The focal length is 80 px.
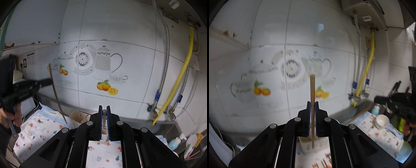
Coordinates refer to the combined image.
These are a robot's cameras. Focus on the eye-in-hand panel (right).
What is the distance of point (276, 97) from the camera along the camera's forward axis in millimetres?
272

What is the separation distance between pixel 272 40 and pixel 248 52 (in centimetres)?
9.4

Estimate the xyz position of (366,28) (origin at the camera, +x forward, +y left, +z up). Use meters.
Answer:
(0.388, -0.402, 0.420)

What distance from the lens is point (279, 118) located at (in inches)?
11.67

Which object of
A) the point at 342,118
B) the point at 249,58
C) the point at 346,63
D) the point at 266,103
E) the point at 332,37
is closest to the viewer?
the point at 249,58

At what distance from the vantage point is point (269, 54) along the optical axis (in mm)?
223

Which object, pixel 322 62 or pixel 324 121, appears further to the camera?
pixel 322 62

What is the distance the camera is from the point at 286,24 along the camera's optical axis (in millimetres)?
214

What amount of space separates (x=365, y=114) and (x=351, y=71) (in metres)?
0.36

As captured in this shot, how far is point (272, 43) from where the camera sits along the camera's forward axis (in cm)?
21.6

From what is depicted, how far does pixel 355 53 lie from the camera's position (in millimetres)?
412

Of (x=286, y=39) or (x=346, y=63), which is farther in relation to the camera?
(x=346, y=63)

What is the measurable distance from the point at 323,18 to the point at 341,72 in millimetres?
283

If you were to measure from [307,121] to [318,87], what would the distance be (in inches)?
10.60

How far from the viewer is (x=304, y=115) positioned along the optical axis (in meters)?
0.09

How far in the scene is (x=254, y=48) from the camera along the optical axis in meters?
0.19

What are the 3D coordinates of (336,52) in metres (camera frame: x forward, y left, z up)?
(0.342, -0.107, 0.147)
